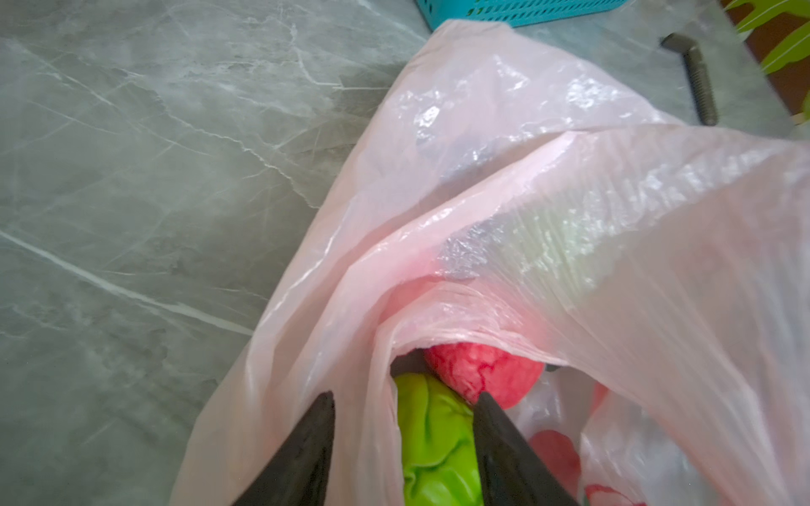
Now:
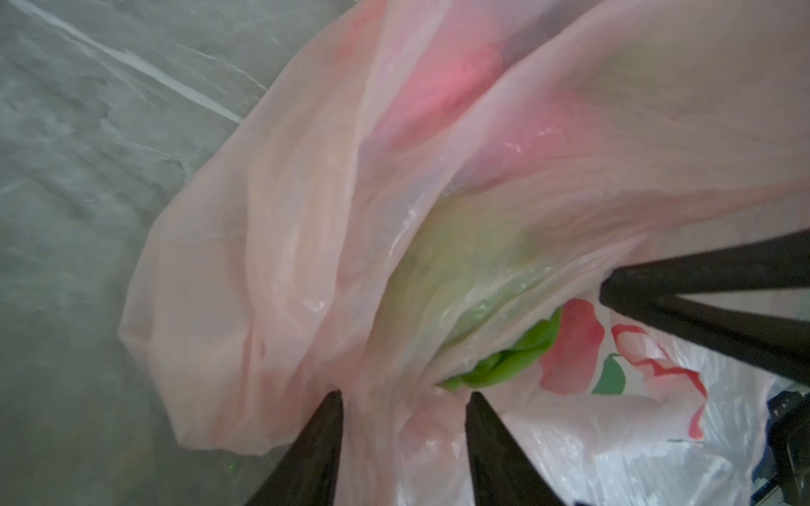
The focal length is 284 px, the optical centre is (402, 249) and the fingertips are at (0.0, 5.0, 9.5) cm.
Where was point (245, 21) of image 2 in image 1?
[258, 255]
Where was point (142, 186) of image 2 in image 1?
[189, 405]
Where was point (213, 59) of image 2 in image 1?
[236, 291]
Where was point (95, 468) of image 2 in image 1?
out of view
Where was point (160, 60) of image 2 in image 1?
[201, 303]
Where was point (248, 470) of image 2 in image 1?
out of view
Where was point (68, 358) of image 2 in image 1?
out of view
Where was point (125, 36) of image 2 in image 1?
[178, 292]
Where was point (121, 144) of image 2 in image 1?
[175, 376]
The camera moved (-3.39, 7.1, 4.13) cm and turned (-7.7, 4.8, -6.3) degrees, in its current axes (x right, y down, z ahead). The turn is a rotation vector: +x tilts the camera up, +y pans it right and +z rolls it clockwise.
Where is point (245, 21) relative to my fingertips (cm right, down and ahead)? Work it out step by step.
In image 1: (258, 255)
Lens distortion: small, but non-square pixels can throw off triangulation
Depth by eye ≈ 13.7 cm
Right of the camera ≈ -7.6 cm
Down from the camera ≈ -10.3 cm
Offset = (right, down, depth) − fingertips = (-7.6, -10.3, 13.7) − (0.0, 5.0, 9.5) = (-7.6, -15.3, 4.2) cm
Between the fingers? no
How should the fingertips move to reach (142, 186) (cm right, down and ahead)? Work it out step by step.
In image 1: (189, 405)
Lens distortion: small, but non-square pixels can throw off triangulation
Depth by eye ≈ 11.6 cm
Right of the camera ≈ -10.7 cm
Down from the camera ≈ -2.4 cm
Offset = (right, down, depth) − fingertips = (-10.7, -2.4, 11.6) − (0.0, 5.0, 9.5) = (-10.7, -7.4, 2.1) cm
Between the fingers? no
